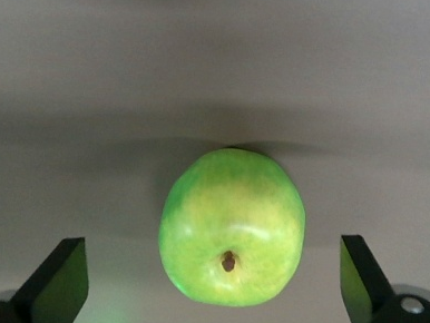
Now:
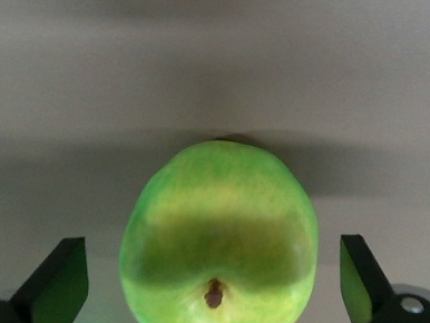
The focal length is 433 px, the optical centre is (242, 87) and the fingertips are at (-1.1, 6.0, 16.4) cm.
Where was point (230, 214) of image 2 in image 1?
[243, 204]
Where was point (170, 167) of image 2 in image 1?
[197, 168]
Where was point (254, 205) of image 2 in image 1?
[260, 198]
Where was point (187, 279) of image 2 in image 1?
[210, 249]
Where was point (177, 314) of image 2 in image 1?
[202, 275]
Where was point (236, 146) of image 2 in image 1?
[246, 153]
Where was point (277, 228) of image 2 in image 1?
[276, 215]
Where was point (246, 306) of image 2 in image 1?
[252, 270]
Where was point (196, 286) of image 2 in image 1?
[216, 255]
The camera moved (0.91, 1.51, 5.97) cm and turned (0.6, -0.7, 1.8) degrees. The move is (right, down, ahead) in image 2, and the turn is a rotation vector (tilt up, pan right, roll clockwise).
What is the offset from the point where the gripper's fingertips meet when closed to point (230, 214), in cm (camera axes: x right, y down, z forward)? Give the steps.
In image 1: (243, 204)
Lens distortion: small
With the camera's turn undone = (243, 204) rotated by (-0.6, 0.7, -1.8) degrees = (252, 209)
Parallax in x = 252 - 230 = 22 px
Pixels from centre = 252 - 242 = 10 px
Depth = (focal length * move right - pixels from centre * move ahead) / parallax = (433 * 0.91 - 10 * 5.97) / 22 = (394.03 - 59.7) / 22 = 334.33 / 22 = 15.2 cm
Right of the camera = (x - centre x) * depth / focal length = (230 - 242) * 15.2 / 433 = -0.4 cm
Down from the camera = (y - centre y) * depth / focal length = (214 - 87) * 15.2 / 433 = 4.5 cm
From the fingertips = (right, down, depth) - fingertips = (-0.4, 4.5, 15.2) - (-1.1, 6.0, 16.4) = (0.7, -1.5, -1.2) cm
If I closed now, would that point be between the fingertips? maybe
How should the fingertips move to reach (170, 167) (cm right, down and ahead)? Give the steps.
In image 1: (197, 168)
Lens distortion: small
With the camera's turn undone = (197, 168) rotated by (-0.6, 0.7, -1.8) degrees = (205, 174)
Parallax in x = 205 - 170 = 35 px
Pixels from centre = 205 - 242 = -37 px
Depth = (focal length * move right - pixels from centre * move ahead) / parallax = (433 * 0.91 - (-37) * 5.97) / 35 = (394.03 - (-220.89)) / 35 = 614.92 / 35 = 17.6 cm
Right of the camera = (x - centre x) * depth / focal length = (170 - 242) * 17.6 / 433 = -2.9 cm
Down from the camera = (y - centre y) * depth / focal length = (167 - 87) * 17.6 / 433 = 3.3 cm
From the fingertips = (right, down, depth) - fingertips = (-2.9, 3.3, 17.6) - (-1.1, 6.0, 16.4) = (-1.8, -2.7, 1.2) cm
If I closed now, would that point be between the fingertips? no
